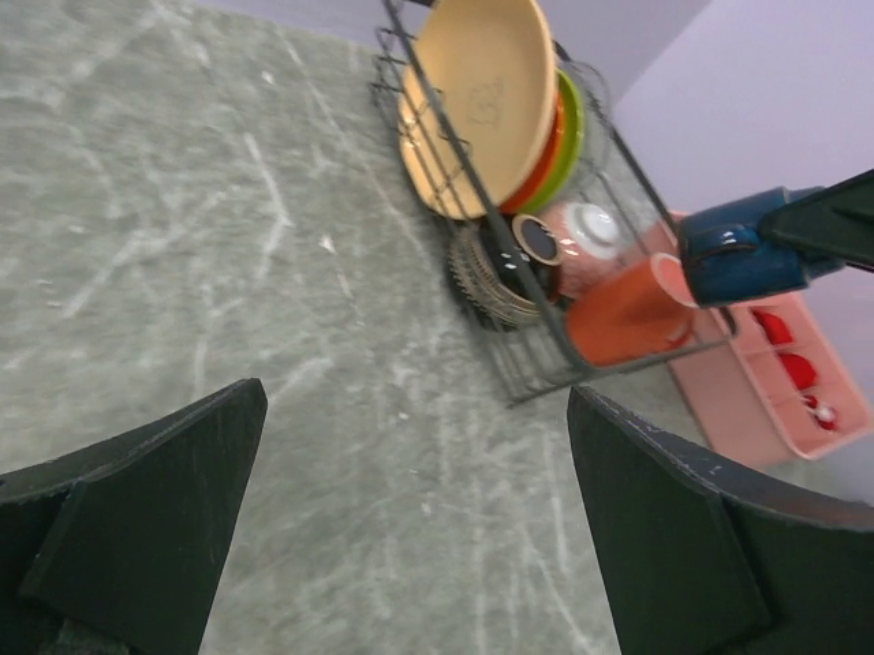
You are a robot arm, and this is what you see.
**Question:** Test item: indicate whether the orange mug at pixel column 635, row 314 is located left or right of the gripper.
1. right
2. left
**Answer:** 1.

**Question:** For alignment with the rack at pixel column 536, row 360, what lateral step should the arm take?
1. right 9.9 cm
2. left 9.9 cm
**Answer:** 1.

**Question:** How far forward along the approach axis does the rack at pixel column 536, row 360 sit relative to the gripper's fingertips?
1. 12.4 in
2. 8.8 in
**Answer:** 2.

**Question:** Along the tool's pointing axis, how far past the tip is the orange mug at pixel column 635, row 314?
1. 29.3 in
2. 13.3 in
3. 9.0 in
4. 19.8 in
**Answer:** 3.

